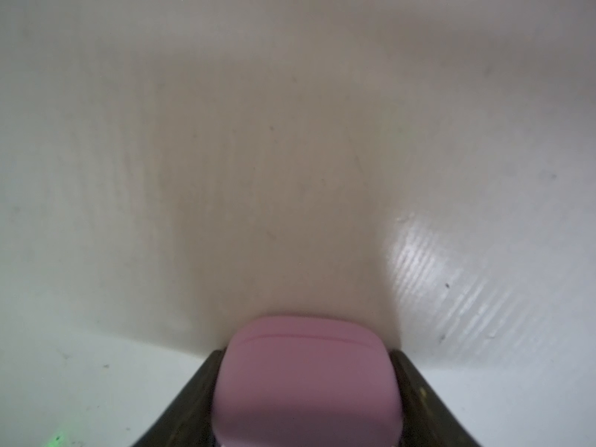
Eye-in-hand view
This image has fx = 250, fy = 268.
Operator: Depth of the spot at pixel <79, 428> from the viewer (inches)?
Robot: I'd estimate 5.0 in.
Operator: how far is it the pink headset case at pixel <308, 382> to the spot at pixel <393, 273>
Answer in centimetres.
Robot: approx 3.9 cm
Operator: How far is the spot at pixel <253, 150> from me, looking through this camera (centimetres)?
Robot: 6.4 cm.
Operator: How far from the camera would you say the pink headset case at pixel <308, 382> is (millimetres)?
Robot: Roughly 68 mm.
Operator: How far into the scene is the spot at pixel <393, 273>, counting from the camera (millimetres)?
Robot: Estimated at 78 mm.
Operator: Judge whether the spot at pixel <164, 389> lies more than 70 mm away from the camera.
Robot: yes
